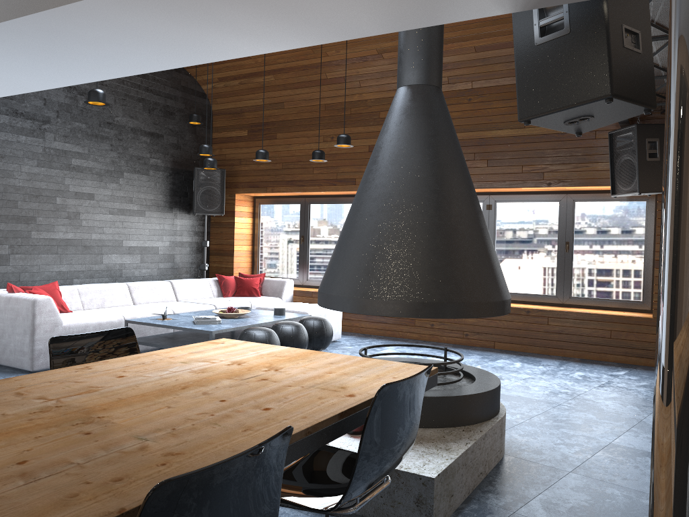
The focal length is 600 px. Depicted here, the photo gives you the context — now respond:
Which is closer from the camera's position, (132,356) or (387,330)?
(132,356)

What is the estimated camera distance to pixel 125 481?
126 cm

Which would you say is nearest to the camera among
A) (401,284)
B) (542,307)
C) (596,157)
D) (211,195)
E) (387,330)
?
(401,284)

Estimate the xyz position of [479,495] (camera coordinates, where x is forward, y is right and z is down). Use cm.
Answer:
(298, 67, 119)

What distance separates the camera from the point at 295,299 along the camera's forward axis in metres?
8.75

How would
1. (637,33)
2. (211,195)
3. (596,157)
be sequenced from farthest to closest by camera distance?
(211,195) > (596,157) > (637,33)

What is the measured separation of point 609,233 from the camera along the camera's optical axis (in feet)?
23.2

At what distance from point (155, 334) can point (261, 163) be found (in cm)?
353

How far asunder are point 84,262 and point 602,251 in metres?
6.40

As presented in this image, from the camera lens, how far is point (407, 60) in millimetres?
3624

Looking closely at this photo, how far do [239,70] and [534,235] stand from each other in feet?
15.6

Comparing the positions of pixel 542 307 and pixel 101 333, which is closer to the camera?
pixel 101 333

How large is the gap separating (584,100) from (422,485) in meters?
1.76

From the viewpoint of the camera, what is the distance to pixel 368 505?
2.70m

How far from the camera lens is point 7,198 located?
263 inches

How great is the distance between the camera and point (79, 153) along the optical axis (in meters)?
7.46

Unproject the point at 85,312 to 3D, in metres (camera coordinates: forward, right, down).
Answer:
(6.20, -2.70, 0.58)

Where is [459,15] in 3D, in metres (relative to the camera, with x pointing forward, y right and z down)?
(2.61, 0.50, -1.05)

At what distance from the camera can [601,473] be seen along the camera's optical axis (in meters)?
3.32

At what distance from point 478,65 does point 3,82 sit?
523 cm

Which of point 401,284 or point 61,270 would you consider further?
point 61,270

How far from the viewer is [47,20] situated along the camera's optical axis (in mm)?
2809

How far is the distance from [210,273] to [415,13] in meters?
7.51
